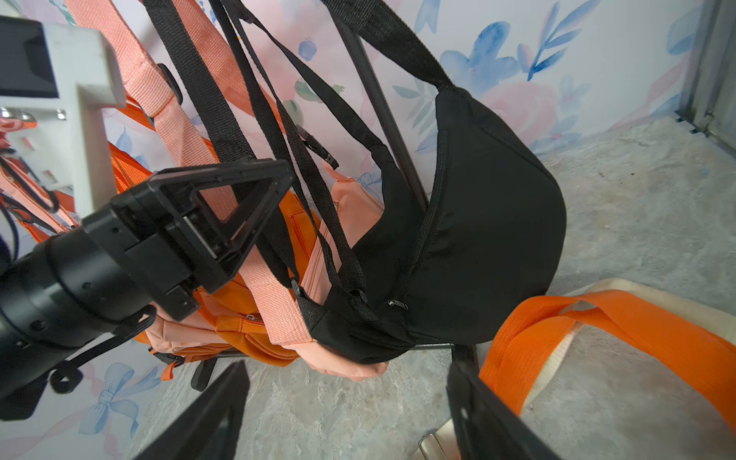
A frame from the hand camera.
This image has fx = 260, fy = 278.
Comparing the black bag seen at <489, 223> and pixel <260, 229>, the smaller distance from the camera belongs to pixel <260, 229>.
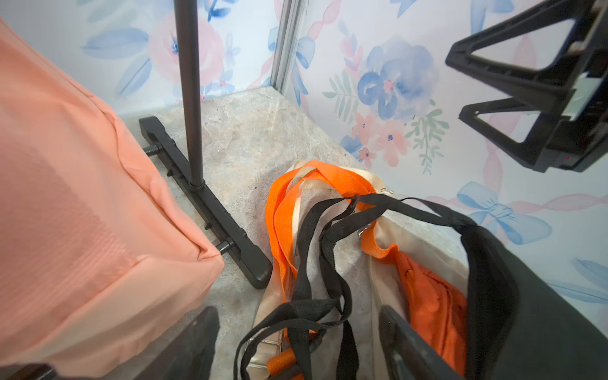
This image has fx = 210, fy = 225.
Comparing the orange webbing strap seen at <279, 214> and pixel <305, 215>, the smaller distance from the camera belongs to the orange webbing strap seen at <279, 214>.
